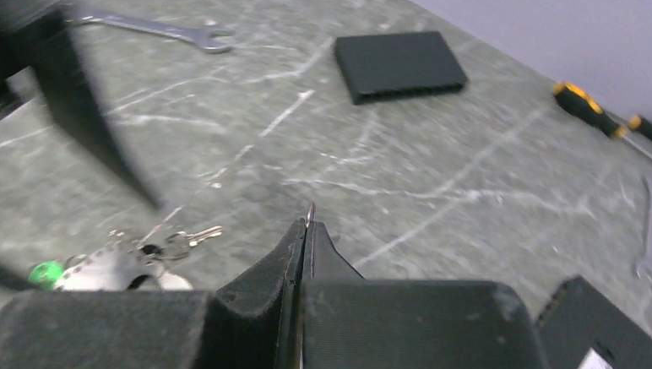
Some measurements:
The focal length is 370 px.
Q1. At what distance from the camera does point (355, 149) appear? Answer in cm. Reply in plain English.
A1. Along the camera's viewing axis, point (355, 149) is 42.7 centimetres out.

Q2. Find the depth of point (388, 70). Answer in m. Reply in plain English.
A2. The camera is separated from point (388, 70) by 0.467 metres.

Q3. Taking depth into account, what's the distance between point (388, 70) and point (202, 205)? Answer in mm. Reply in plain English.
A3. A straight line from point (388, 70) to point (202, 205) would be 282 millimetres long.

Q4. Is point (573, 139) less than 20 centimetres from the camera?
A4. nope

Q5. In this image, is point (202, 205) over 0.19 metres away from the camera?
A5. yep

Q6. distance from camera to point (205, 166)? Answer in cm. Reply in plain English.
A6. The camera is separated from point (205, 166) by 38.7 centimetres.

